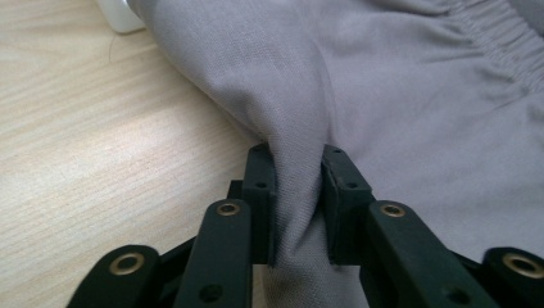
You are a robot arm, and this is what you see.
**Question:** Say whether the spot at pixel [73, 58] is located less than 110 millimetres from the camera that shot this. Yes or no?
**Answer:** No

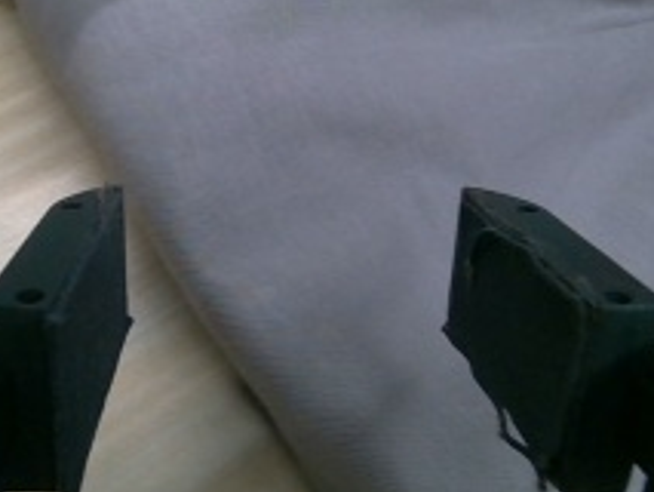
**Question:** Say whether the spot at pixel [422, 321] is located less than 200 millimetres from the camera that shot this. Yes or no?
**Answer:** Yes

